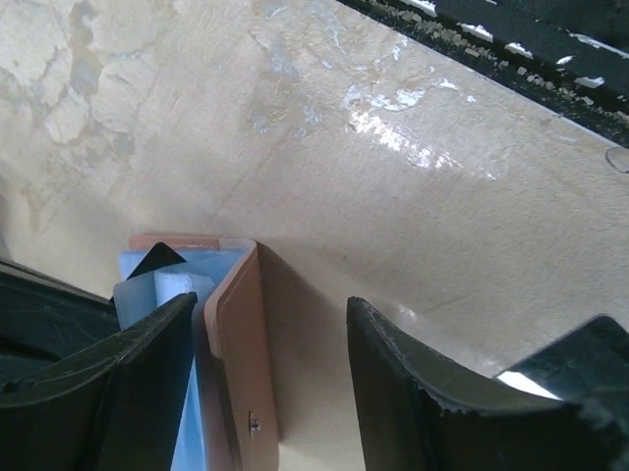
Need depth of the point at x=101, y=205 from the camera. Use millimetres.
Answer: 236 millimetres
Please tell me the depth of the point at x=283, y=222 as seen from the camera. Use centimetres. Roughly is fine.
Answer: 18 centimetres
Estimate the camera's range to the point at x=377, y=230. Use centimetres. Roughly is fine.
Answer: 16 centimetres
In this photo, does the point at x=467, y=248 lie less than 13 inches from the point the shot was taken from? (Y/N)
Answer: Y
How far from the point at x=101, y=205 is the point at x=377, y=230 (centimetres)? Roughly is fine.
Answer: 16 centimetres
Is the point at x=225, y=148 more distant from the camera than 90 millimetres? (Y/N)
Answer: Y
